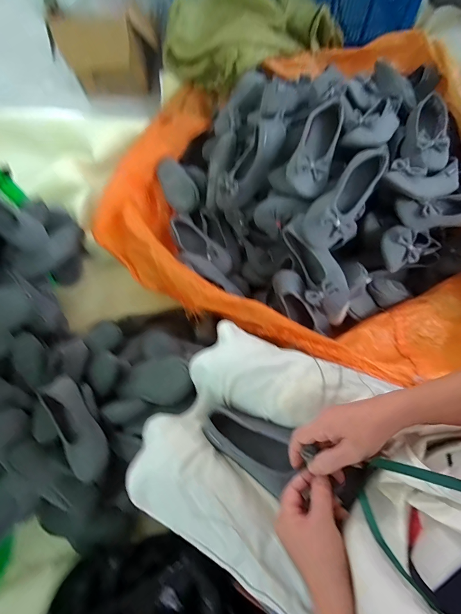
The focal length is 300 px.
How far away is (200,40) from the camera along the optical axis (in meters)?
1.094

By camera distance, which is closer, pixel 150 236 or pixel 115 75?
pixel 150 236

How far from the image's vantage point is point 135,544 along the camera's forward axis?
678 millimetres

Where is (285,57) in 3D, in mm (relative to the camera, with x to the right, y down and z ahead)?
(184, -835, 1014)

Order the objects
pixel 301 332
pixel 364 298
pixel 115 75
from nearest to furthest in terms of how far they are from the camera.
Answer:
pixel 301 332 → pixel 364 298 → pixel 115 75

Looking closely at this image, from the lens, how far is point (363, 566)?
290mm

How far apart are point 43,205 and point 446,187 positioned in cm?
109.4

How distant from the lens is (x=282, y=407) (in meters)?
0.449

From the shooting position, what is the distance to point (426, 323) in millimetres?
723

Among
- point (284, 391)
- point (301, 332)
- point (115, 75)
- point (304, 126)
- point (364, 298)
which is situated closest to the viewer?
point (284, 391)

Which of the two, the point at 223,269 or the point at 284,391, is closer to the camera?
the point at 284,391

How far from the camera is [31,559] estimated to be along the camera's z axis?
770 mm

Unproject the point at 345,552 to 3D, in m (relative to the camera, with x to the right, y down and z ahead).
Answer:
(0.121, 0.260, 0.320)

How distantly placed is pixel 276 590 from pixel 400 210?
0.753 m

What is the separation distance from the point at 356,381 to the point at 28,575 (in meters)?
0.956

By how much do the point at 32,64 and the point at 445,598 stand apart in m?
2.080

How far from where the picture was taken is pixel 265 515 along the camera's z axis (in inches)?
16.39

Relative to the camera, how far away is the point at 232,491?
0.422m

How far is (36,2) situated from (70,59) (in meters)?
0.178

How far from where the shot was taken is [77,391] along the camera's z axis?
709 mm

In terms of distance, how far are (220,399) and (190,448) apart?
88mm

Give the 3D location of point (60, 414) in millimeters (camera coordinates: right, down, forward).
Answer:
(-376, 239, 673)

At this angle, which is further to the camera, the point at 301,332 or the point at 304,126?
the point at 304,126
